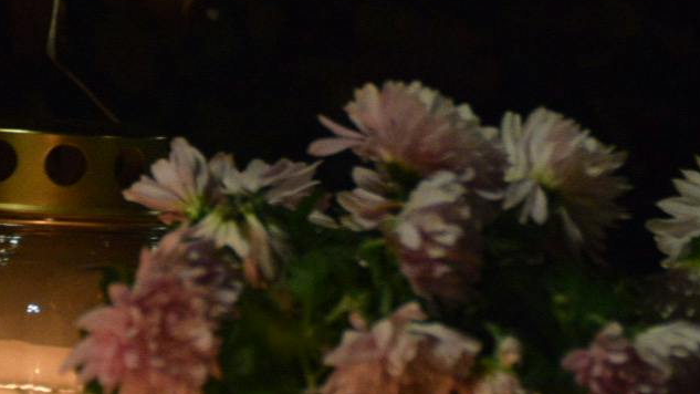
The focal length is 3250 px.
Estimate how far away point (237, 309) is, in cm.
122.7
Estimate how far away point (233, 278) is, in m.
1.218
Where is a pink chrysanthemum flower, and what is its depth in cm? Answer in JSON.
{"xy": [416, 134], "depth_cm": 123.0}
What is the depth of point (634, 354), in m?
1.200
